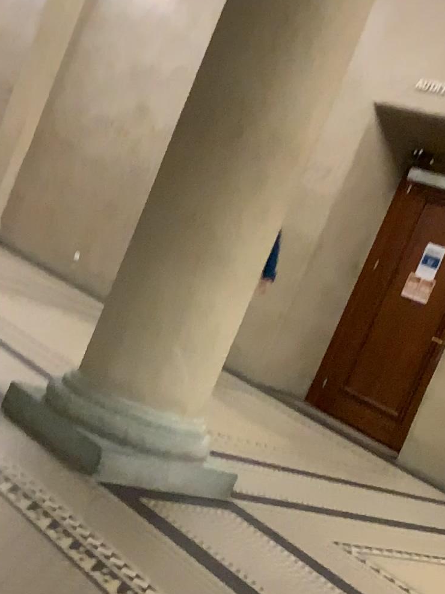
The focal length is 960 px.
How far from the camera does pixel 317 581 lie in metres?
3.21

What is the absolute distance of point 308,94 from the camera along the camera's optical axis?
144 inches

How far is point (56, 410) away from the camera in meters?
3.63

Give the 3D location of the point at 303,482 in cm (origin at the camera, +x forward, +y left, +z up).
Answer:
(461, -40, -90)

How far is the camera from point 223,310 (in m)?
3.77

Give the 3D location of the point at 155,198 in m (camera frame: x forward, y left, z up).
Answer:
(3.79, 0.26, 0.38)

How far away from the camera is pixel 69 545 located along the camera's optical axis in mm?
2604

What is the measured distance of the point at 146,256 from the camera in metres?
3.73

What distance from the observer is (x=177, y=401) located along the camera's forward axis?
12.3ft

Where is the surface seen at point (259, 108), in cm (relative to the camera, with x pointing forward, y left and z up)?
(364, -14, 70)

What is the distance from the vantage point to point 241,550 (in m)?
3.22

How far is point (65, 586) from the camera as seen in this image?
2325 millimetres
